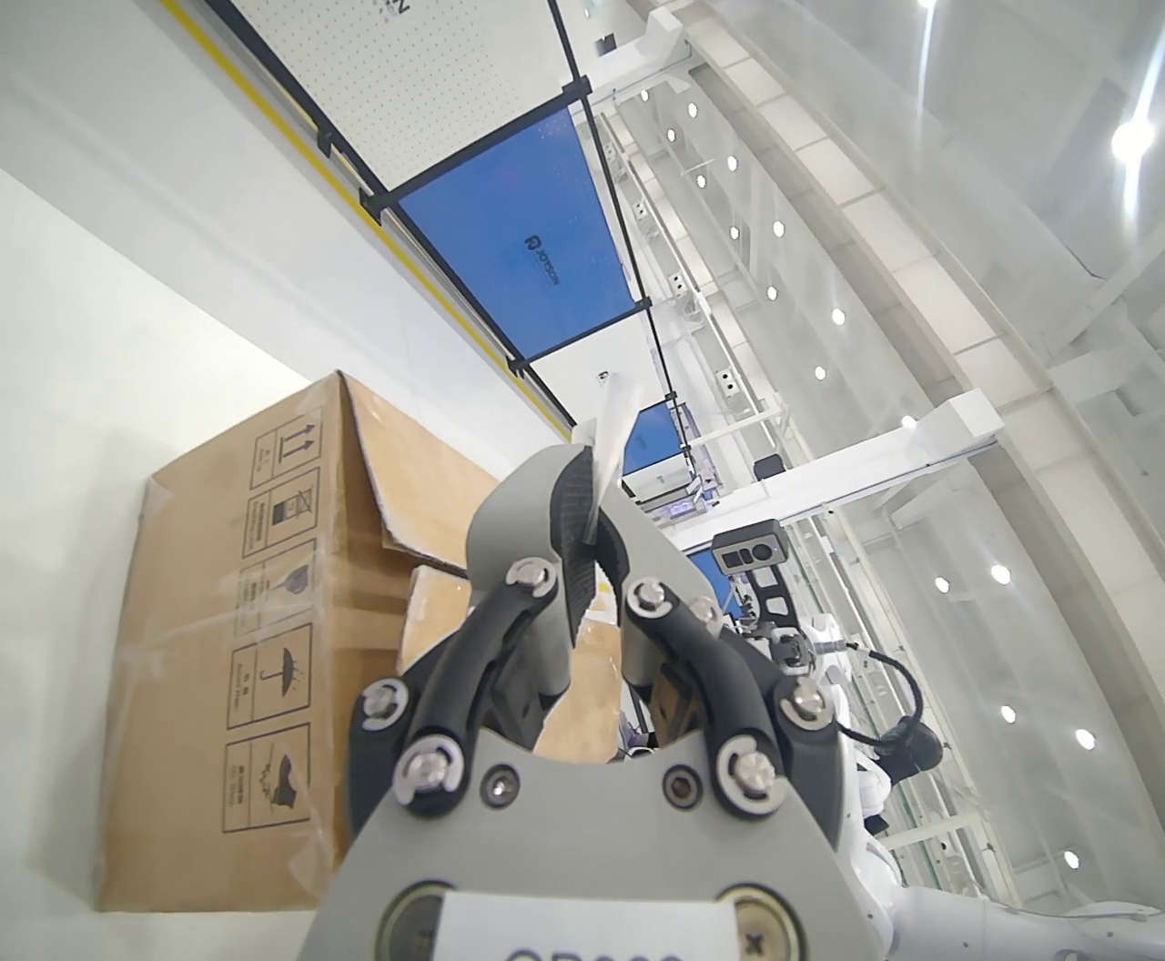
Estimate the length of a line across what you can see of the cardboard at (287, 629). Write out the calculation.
True size ≈ 23.6 cm
Opposite edges: (222, 909), (346, 377)
Size in the image = √((346 - 222)² + (909 - 377)²) = 546 px
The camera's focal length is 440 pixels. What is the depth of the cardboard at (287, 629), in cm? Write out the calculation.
Distance from the camera = focal length · true size / size in the image = 440 · 23.6 / 546 = 19.0 cm
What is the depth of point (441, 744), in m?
0.06
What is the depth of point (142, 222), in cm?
88.6
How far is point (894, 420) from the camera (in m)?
7.84
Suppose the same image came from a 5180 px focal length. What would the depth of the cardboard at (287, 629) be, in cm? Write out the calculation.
Distance from the camera = focal length · true size / size in the image = 5180 · 23.6 / 546 = 223.9 cm
